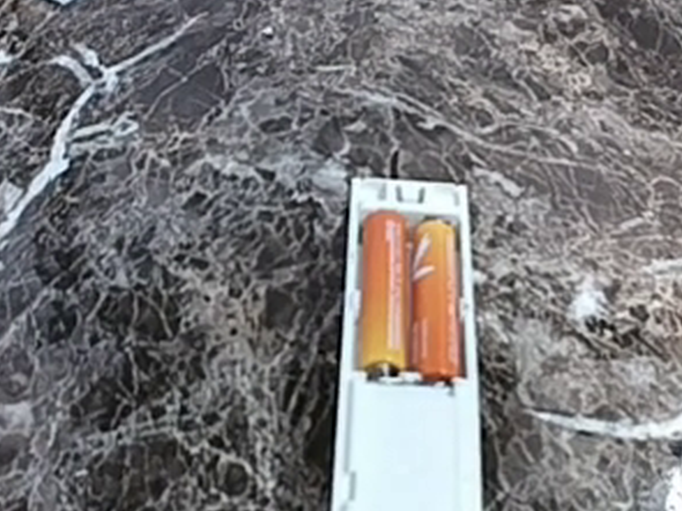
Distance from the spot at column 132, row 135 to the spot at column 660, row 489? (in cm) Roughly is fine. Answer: About 18 cm
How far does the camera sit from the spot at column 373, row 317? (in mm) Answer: About 173 mm
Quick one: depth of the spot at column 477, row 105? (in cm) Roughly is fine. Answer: About 25 cm
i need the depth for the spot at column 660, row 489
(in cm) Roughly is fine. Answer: About 17 cm
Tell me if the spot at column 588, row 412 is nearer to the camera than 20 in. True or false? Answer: True
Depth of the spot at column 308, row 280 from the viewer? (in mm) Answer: About 206 mm
